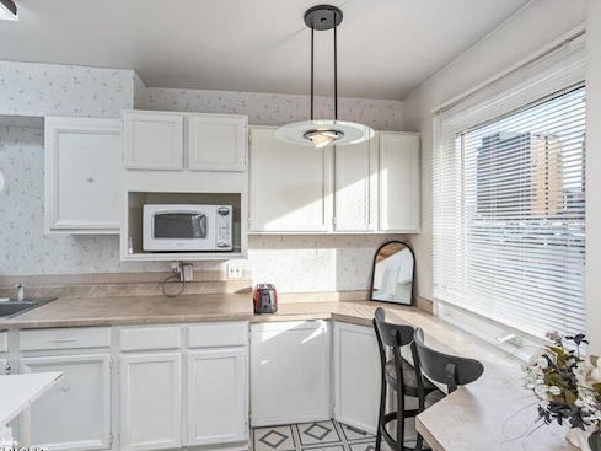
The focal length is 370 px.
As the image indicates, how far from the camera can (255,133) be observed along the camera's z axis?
2749 millimetres

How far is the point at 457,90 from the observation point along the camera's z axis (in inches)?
94.3

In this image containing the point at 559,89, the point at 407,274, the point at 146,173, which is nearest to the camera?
the point at 559,89

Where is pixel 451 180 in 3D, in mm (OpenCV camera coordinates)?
(1051, -318, 2548)

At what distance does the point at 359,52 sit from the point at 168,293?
2.21 metres

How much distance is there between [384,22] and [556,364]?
176cm

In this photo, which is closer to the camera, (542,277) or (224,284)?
(542,277)

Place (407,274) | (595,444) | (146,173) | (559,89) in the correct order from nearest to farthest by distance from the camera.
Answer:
1. (595,444)
2. (559,89)
3. (146,173)
4. (407,274)

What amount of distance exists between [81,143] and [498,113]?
104 inches

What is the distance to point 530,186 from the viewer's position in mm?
1821

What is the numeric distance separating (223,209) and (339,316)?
112cm

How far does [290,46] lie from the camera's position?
223 centimetres

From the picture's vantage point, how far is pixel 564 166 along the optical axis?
63.4 inches

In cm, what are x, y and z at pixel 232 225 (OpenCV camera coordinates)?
(-51, 0, 283)

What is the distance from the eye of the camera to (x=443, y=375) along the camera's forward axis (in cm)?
151

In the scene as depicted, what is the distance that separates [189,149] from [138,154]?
0.34 m

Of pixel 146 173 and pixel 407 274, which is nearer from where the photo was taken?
pixel 146 173

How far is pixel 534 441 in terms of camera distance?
3.58 ft

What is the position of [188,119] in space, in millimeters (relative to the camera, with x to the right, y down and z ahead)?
(-778, -738, 2567)

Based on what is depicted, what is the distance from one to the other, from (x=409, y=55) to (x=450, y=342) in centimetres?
179

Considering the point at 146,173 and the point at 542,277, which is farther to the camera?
the point at 146,173

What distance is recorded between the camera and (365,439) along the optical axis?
252cm

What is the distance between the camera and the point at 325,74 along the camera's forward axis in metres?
2.66
